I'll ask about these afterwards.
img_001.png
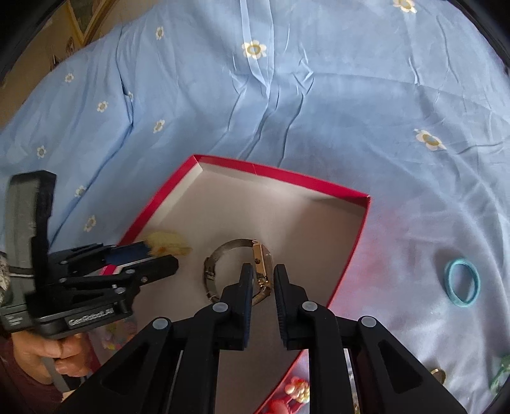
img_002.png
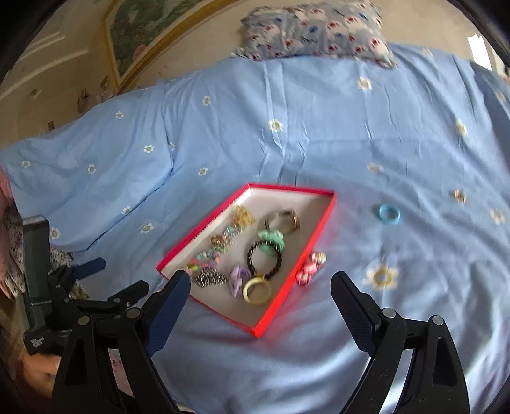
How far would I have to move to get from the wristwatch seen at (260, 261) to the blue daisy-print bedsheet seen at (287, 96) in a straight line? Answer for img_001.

About 29.2 cm.

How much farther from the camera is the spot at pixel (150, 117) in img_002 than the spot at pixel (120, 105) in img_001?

29.5 cm.

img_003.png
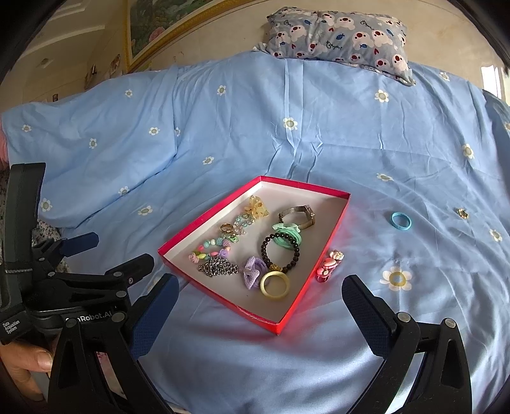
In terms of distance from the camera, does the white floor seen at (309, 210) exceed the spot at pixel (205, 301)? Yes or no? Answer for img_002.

Yes.

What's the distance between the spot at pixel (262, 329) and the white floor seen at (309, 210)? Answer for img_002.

About 23.9 cm.

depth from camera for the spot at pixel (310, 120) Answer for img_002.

About 53.3 cm.

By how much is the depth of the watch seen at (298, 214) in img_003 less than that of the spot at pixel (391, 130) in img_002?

6.2 cm.

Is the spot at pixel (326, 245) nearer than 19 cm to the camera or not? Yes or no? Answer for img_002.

No.

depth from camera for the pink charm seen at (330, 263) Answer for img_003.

About 23.4 cm.

